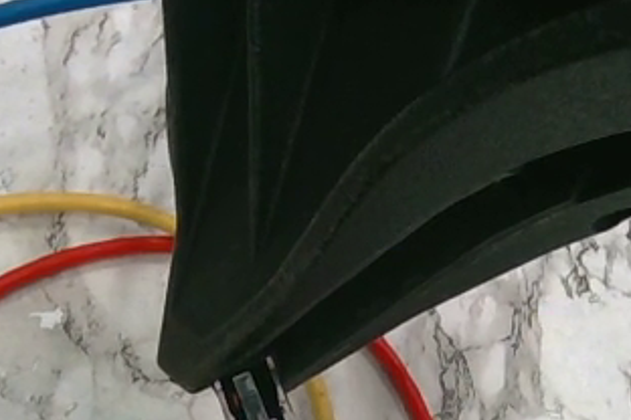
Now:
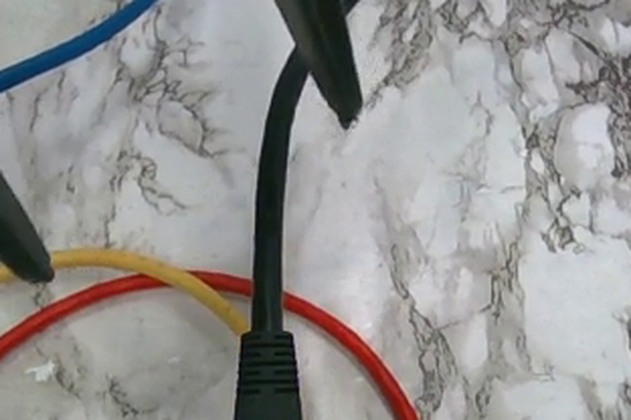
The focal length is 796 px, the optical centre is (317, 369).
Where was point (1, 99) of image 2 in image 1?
[34, 25]
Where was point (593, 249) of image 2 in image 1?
[606, 302]
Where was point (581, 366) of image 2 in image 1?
[588, 410]
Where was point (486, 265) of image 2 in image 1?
[509, 297]
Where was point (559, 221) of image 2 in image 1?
[577, 269]
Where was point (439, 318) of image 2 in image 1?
[462, 339]
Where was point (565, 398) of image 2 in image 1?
out of view
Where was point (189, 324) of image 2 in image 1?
hidden
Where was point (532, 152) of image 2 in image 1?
hidden
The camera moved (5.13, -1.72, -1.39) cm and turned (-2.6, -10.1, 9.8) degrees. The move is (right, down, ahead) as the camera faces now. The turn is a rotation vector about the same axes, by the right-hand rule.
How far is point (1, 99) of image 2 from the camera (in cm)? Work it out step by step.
Same point in image 1: (34, 25)
Lens distortion: small
Corrected for the turn = (34, 25) rotated by (2.6, 10.1, -9.8) degrees = (125, 41)
Shift in x = 125 - 1 = 124 px
Pixels from centre = 125 - 317 = -192 px
Depth = (focal length * move right - pixels from centre * move ahead) / shift = (796 * 5.13 - (-192) * (-1.39)) / 124 = (4083.48 - 266.88) / 124 = 3816.6 / 124 = 30.8 cm
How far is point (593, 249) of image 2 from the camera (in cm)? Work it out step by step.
Same point in image 1: (606, 302)
Lens distortion: small
Corrected for the turn = (606, 302) rotated by (2.6, 10.1, -9.8) degrees = (758, 193)
Shift in x = 758 - 593 = 165 px
Pixels from centre = 758 - 317 = 441 px
Depth = (focal length * move right - pixels from centre * move ahead) / shift = (796 * 5.13 - 441 * (-1.39)) / 165 = (4083.48 - (-612.99)) / 165 = 4696.47 / 165 = 28.5 cm
